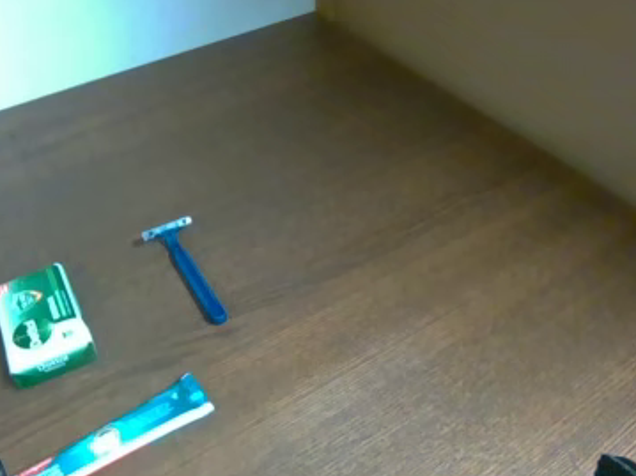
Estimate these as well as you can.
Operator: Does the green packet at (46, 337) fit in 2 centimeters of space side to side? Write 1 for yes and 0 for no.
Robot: 0
